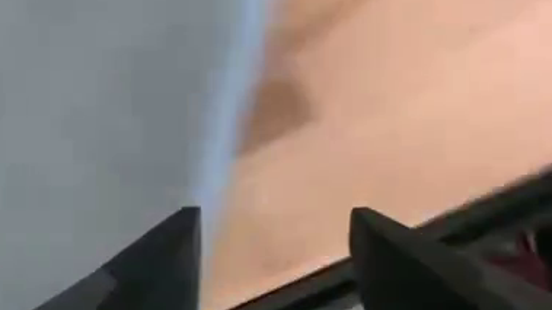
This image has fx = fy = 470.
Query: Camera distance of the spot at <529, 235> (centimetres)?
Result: 17.7 centimetres
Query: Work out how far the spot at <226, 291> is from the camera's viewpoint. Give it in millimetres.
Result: 177 millimetres
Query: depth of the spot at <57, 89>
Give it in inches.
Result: 5.8 inches
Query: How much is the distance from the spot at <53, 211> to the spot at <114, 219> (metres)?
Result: 0.022 metres
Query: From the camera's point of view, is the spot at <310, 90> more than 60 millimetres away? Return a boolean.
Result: True
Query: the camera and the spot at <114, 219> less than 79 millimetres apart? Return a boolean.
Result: False
